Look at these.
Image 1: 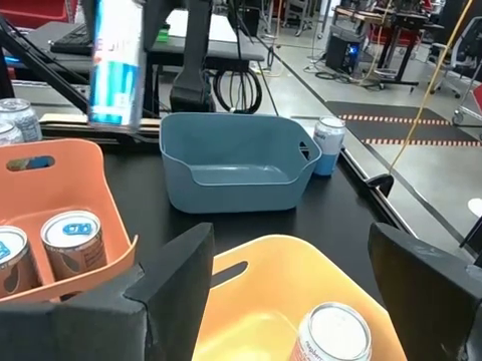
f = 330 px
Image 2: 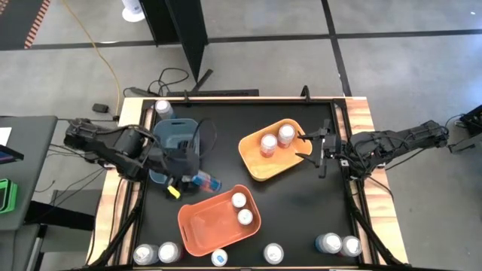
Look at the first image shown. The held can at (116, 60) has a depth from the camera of 33 cm.
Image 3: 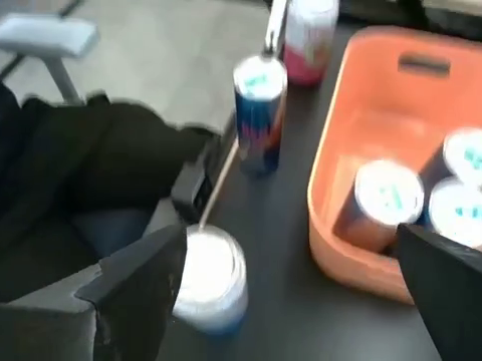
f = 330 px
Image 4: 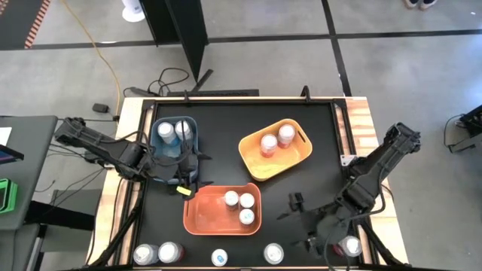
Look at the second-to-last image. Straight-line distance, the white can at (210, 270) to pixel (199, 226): 15 cm.
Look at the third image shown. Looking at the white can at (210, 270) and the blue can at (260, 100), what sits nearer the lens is the white can.
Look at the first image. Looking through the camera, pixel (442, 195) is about 231 cm away.
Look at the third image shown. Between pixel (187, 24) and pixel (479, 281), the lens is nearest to pixel (479, 281).
